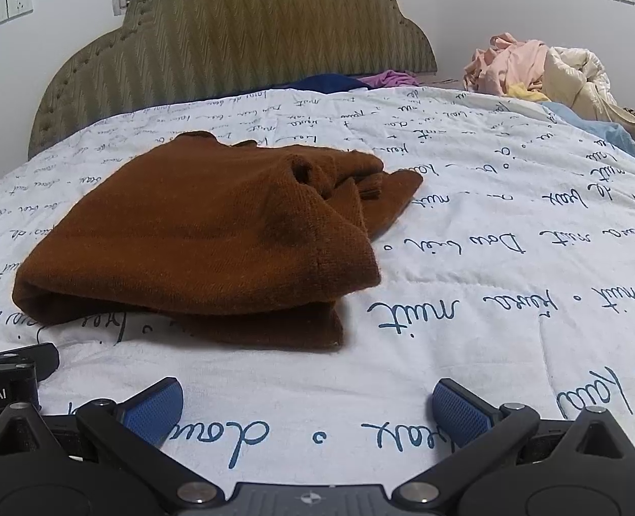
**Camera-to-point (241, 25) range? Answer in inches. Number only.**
47.4

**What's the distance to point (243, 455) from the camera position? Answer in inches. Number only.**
4.6

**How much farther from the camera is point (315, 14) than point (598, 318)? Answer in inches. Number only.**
48.6

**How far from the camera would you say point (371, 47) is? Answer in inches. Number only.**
65.9

